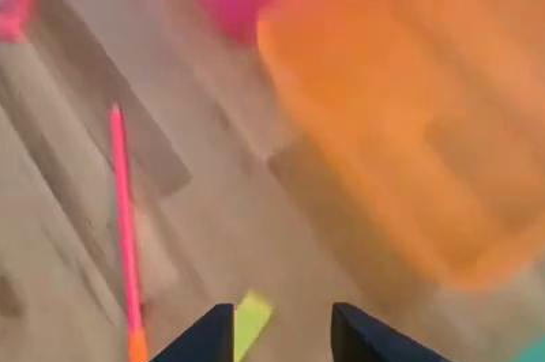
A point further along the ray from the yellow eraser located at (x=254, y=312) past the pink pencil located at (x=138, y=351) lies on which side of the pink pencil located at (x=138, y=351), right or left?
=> left
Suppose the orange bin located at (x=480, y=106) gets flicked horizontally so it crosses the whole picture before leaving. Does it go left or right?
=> left
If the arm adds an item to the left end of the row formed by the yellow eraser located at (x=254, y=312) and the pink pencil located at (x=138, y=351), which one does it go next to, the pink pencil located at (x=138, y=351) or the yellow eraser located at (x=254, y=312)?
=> the pink pencil
